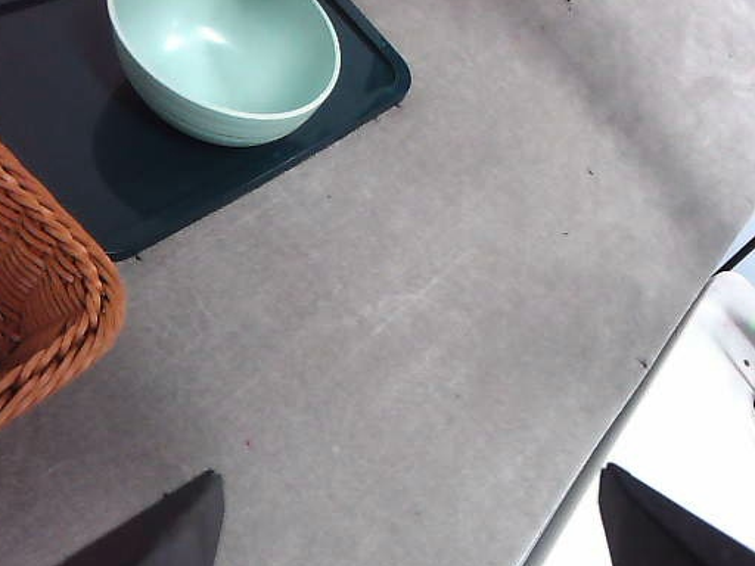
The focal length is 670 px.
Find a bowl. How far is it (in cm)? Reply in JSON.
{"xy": [230, 52], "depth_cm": 41.4}
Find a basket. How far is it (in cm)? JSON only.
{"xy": [37, 288], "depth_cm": 27.9}
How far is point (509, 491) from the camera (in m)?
0.38
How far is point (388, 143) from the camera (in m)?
0.45
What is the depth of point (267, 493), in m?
0.32
